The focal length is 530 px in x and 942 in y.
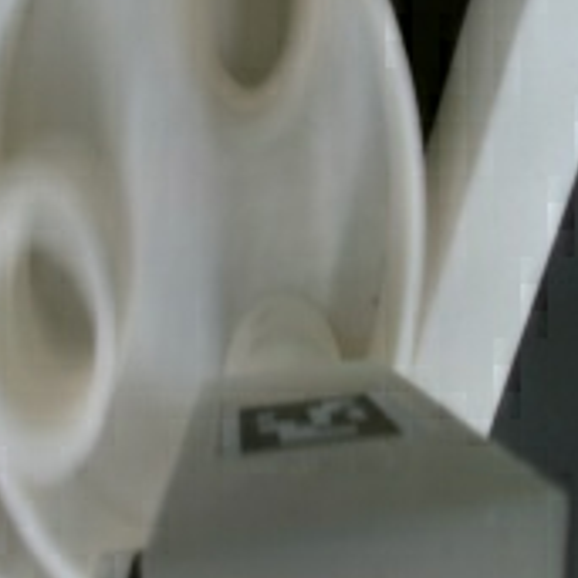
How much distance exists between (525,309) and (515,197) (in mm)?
15

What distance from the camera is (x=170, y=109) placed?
130mm

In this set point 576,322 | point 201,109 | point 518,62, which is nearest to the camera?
point 518,62

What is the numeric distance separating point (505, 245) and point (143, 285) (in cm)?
8.7

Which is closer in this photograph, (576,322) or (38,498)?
(38,498)

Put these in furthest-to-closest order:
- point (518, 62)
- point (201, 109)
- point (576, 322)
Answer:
point (576, 322) → point (201, 109) → point (518, 62)

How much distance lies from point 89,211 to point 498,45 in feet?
0.313

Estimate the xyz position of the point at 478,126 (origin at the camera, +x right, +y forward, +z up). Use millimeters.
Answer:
(41, 116, 20)

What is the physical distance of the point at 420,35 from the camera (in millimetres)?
137

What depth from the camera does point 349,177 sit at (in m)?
0.130

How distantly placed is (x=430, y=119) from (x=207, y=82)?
0.058 m

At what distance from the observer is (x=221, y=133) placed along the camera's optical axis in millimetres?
132

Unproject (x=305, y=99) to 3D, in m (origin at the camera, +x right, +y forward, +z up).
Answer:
(0.004, 0.129, 0.026)

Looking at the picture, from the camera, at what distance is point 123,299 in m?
0.137

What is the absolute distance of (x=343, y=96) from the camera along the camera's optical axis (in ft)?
0.413

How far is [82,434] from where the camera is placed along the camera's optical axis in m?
0.132

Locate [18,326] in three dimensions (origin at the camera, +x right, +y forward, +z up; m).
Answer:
(-0.065, 0.128, -0.005)

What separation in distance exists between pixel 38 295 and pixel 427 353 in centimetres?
9.4

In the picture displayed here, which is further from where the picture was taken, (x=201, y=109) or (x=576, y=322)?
(x=576, y=322)

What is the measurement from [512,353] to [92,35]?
0.342 feet

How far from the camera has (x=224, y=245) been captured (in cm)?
13.7

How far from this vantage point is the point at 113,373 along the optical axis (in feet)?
0.448
